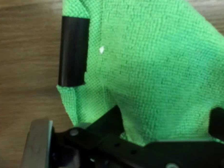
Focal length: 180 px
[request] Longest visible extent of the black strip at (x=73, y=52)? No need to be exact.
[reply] 49 mm
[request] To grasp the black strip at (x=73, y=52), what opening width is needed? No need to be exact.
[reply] 19 mm
